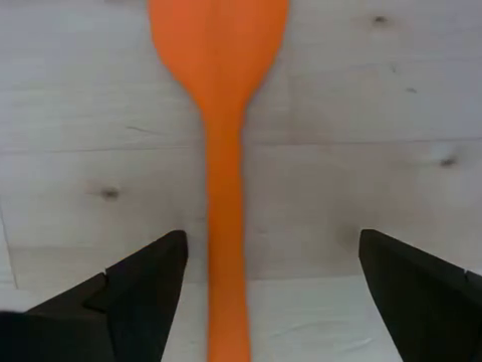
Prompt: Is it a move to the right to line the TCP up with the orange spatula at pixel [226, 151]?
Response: no

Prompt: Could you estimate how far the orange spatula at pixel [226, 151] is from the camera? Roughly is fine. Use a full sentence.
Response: Relative to the camera, the orange spatula at pixel [226, 151] sits at a depth of 0.09 m.

